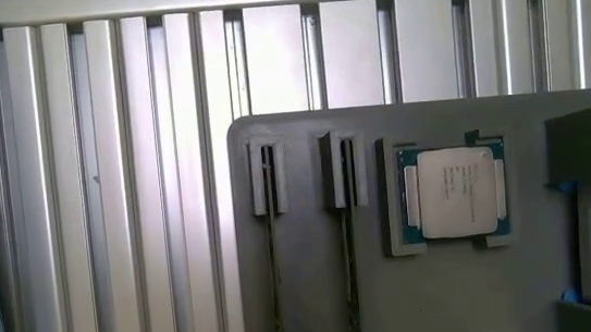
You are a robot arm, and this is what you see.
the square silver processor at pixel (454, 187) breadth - 4.9 centimetres
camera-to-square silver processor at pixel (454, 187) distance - 20.3 centimetres
